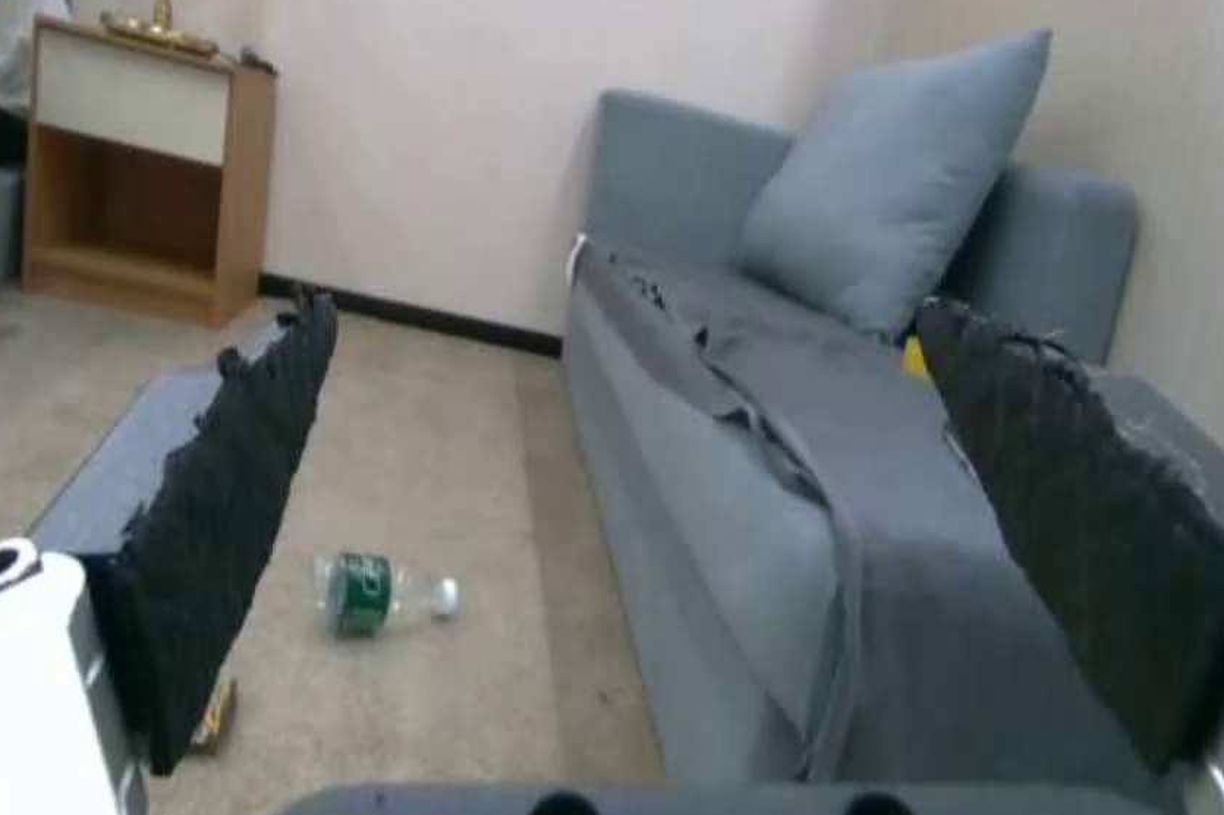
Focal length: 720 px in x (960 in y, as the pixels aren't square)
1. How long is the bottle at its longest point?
16.4 cm.
